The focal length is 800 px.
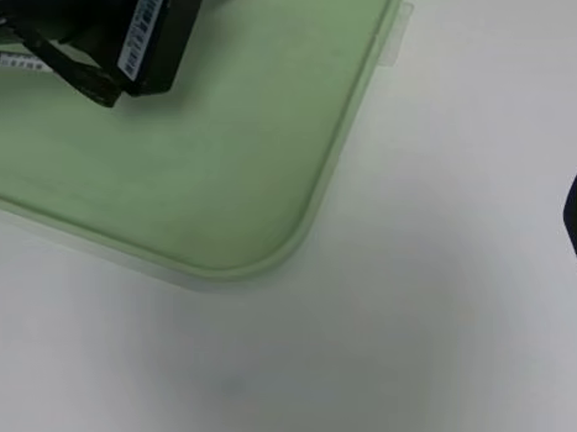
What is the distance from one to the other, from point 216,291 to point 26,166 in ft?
0.344

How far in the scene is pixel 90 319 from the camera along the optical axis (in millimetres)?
306

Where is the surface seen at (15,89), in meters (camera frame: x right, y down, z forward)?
(-0.124, -0.058, 0.352)

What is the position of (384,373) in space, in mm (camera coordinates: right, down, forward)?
(32, 54, 281)

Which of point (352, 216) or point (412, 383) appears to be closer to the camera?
point (412, 383)

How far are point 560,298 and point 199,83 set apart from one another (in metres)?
0.162

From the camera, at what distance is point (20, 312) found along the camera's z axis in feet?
1.021

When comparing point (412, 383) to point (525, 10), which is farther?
point (525, 10)

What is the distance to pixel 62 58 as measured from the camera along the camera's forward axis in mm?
256

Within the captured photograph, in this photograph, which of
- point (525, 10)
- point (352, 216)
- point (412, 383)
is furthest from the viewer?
point (525, 10)

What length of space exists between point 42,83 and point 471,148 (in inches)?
7.31

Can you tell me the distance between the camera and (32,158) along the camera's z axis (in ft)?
1.104

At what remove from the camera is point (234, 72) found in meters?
0.336

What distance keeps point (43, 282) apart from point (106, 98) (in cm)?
8.8

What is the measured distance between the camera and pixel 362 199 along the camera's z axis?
1.005 ft

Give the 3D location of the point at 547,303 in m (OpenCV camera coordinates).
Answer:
(0.086, 0.029, 0.282)

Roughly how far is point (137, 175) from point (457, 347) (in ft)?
0.462

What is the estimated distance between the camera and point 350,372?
11.13 inches

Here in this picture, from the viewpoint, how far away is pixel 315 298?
0.967 feet

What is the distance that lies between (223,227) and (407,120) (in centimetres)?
8.2

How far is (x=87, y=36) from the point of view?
0.889 ft

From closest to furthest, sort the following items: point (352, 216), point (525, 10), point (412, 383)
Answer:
point (412, 383)
point (352, 216)
point (525, 10)

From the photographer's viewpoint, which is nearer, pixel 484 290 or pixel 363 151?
pixel 484 290
